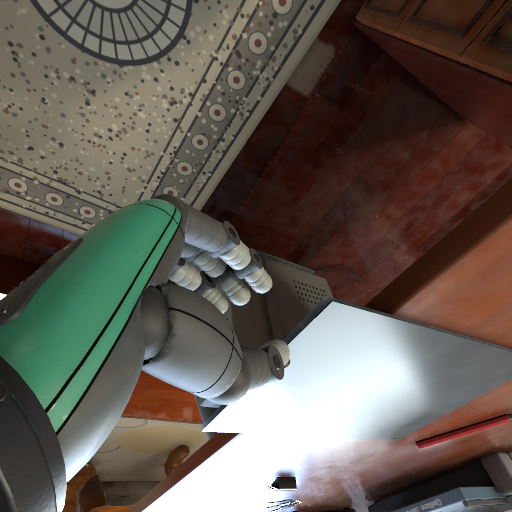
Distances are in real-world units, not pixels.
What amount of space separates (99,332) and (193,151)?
87.3cm

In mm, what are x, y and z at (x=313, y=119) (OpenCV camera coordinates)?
(156, -370, 878)

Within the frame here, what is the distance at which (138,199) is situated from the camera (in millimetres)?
959

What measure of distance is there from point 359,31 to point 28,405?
929 mm

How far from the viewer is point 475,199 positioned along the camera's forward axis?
45.43 inches

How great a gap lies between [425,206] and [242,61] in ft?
2.594

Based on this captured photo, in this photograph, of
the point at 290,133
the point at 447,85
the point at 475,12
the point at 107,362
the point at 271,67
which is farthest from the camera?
the point at 290,133

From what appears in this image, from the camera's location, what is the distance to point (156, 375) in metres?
0.102

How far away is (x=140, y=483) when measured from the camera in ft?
7.541

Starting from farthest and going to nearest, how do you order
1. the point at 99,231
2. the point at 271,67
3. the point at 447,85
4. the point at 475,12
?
the point at 271,67, the point at 447,85, the point at 475,12, the point at 99,231

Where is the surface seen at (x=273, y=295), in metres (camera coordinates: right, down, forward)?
(0.050, 0.113, 0.928)

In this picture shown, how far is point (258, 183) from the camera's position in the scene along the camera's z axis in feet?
3.238

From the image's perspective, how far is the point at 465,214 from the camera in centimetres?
119.7

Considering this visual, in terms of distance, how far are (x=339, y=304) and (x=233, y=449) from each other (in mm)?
269

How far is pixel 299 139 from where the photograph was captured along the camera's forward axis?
91.1cm

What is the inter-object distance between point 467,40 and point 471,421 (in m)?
0.494

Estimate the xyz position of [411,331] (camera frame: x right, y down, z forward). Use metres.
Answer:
(0.116, 0.056, 0.242)

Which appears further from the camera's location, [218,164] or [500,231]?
[218,164]

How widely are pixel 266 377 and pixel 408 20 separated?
2.015 feet

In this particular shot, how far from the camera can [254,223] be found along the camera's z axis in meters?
1.087

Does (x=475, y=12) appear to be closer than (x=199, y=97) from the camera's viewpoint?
Yes

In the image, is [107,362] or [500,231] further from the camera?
[500,231]

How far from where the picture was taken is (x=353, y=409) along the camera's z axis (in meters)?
0.330
